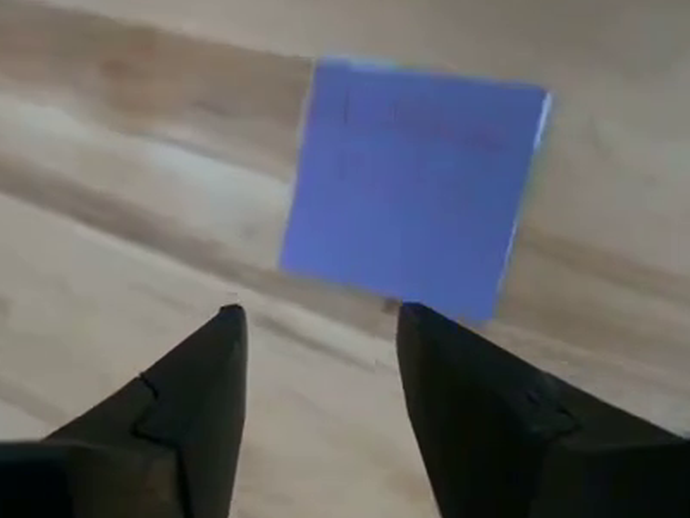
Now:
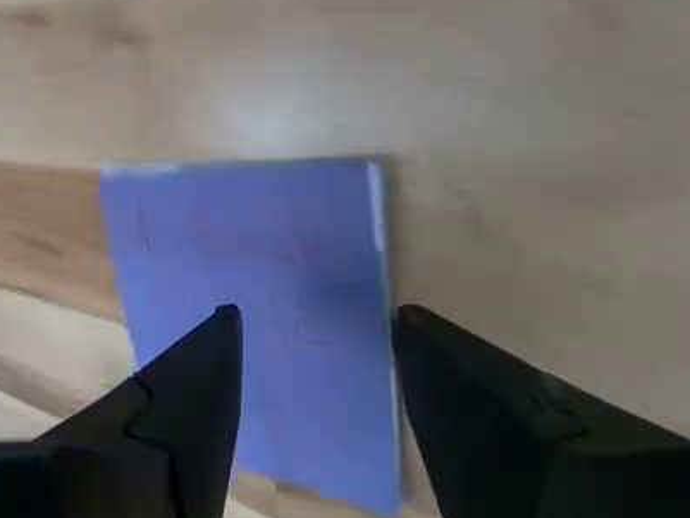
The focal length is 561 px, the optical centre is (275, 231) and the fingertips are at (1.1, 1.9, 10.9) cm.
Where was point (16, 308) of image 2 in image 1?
[160, 159]
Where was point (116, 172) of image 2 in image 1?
[331, 65]
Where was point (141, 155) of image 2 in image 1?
[359, 56]
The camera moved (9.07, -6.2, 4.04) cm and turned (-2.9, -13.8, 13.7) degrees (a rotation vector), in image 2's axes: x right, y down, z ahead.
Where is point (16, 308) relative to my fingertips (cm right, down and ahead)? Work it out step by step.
Match in image 1: (160, 159)
Lens distortion: small
With the camera's turn undone = (160, 159) rotated by (2.9, 13.8, -13.7) degrees = (278, 145)
Shift in x = 278 - 16 = 262 px
Pixels from centre = 278 - 275 = 3 px
Depth = (focal length * move right - pixels from centre * move ahead) / shift = (561 * 9.07 - 3 * 4.04) / 262 = (5088.27 - 12.12) / 262 = 5076.15 / 262 = 19.4 cm
Right of the camera = (x - centre x) * depth / focal length = (16 - 275) * 19.4 / 561 = -9.0 cm
Down from the camera = (y - centre y) * depth / focal length = (308 - 231) * 19.4 / 561 = 2.7 cm
From the fingertips = (right, down, depth) - fingertips = (-9.0, 2.7, 19.4) - (1.1, 1.9, 10.9) = (-10.1, 0.8, 8.5) cm
Between the fingers? no
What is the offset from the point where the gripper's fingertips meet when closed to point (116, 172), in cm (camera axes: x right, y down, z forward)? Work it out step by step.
Match in image 1: (331, 65)
Lens distortion: small
With the camera's turn undone = (331, 65) rotated by (2.9, 13.8, -13.7) degrees = (426, -1)
Shift in x = 426 - 116 = 310 px
Pixels from centre = 426 - 275 = 151 px
Depth = (focal length * move right - pixels from centre * move ahead) / shift = (561 * 9.07 - 151 * 4.04) / 310 = (5088.27 - 610.04) / 310 = 4478.23 / 310 = 14.4 cm
Right of the camera = (x - centre x) * depth / focal length = (116 - 275) * 14.4 / 561 = -4.1 cm
Down from the camera = (y - centre y) * depth / focal length = (172 - 231) * 14.4 / 561 = -1.5 cm
From the fingertips = (right, down, depth) - fingertips = (-4.1, -1.5, 14.4) - (1.1, 1.9, 10.9) = (-5.2, -3.4, 3.5) cm
Between the fingers? no
